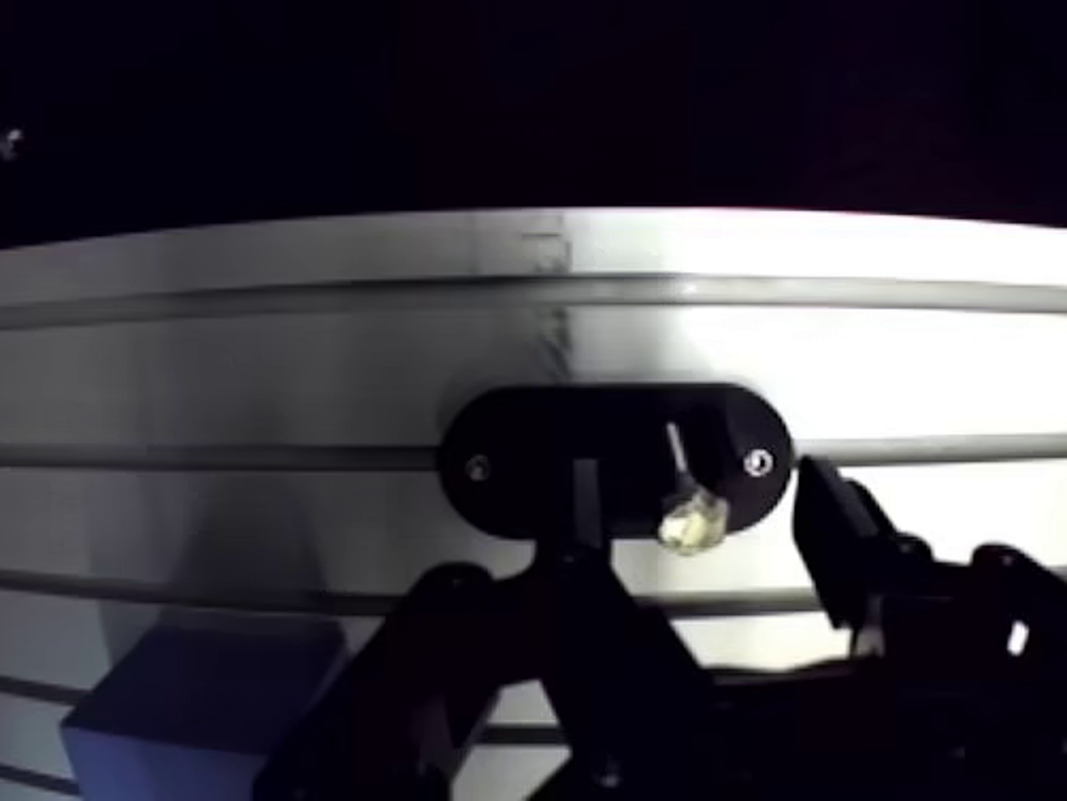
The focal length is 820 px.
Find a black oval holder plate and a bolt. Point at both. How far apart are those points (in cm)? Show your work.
Black oval holder plate: pixel (533, 429), depth: about 23.4 cm
Bolt: pixel (761, 461), depth: about 23.4 cm
Difference across the image: about 6.7 cm
Depth difference = 23.4 - 23.4 = 0.0 cm
Distance = sqrt(difference across the image^2 + depth difference^2) = sqrt(6.7^2 + 0.0^2) = 6.7 cm
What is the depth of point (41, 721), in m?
0.273
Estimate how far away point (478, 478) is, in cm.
23.7
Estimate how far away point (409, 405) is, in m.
0.243
